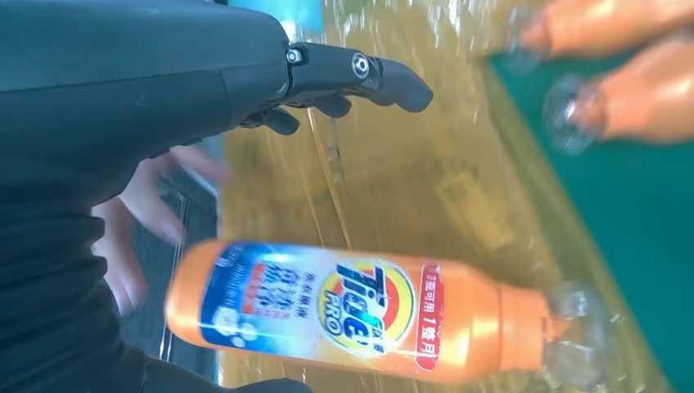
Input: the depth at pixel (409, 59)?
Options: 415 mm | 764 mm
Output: 415 mm
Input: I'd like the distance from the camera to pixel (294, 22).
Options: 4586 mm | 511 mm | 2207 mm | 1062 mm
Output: 511 mm
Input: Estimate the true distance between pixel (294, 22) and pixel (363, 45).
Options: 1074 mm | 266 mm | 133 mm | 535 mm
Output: 133 mm
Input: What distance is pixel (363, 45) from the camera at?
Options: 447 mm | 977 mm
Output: 447 mm
